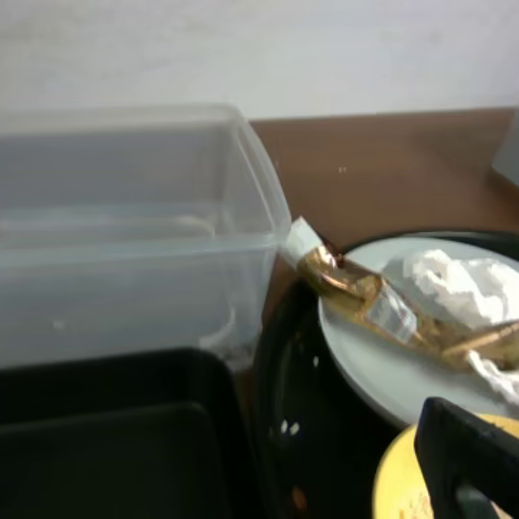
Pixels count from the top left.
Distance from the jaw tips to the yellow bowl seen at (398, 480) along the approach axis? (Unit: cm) roughly 7.5 centimeters
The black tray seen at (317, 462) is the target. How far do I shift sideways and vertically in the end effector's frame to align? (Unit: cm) right: 6.9 centimeters, then down: 13.7 centimeters
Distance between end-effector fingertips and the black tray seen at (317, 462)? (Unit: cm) roughly 18.8 centimeters
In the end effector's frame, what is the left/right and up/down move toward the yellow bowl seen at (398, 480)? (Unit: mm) right: 94 millimeters, then down: 110 millimeters
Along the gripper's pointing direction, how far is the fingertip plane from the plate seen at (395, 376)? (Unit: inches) roughly 6.4 inches
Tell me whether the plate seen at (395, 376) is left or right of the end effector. right
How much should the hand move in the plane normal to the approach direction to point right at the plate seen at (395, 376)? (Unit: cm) right: 12.9 centimeters, then down: 12.3 centimeters
